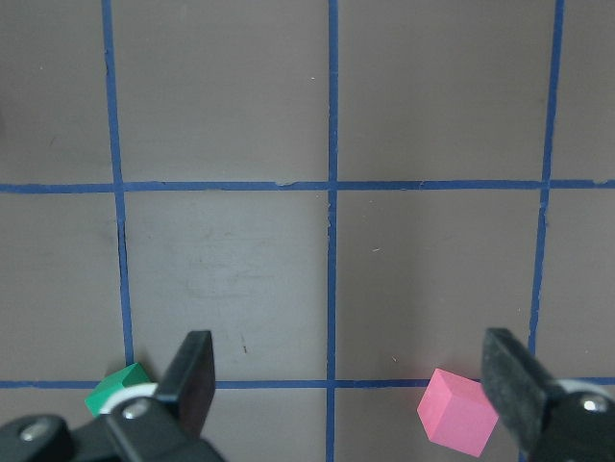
Which direction, left or right, do you sweep the pink cube seen at <457, 416> to get it farther from the gripper, as the camera sees it?
A. left B. right
=> B.
Measuring sideways from the pink cube seen at <457, 416>, which edge of the frame, right or left, could a ruler reach in the shortest distance?
A. right B. left
=> A.
After mirroring the image top-to-bottom, on which side of the gripper, right or left, would the green cube seen at <131, 375> sit?
A. left B. right
=> A.
